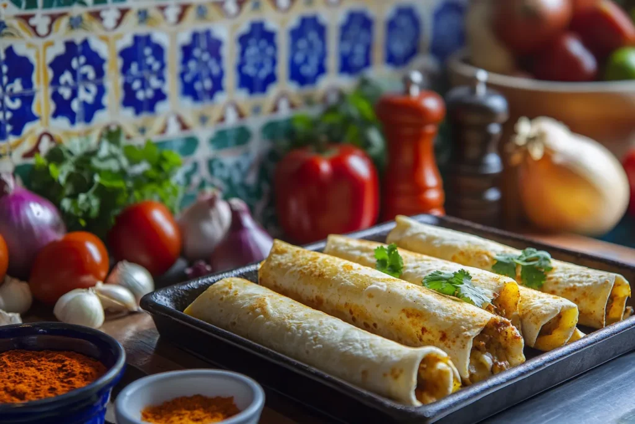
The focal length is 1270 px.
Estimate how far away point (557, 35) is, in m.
1.12
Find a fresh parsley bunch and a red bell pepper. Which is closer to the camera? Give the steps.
Fresh parsley bunch: at (104, 179), depth ≈ 92.0 cm
Red bell pepper: at (325, 192), depth ≈ 102.1 cm
Depths: 92.0 < 102.1
Answer: fresh parsley bunch
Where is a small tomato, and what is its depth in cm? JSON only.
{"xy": [68, 266], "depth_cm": 87.0}
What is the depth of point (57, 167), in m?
0.92
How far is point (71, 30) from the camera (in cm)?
93.4
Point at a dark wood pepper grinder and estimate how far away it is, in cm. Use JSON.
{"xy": [475, 151], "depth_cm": 106.2}
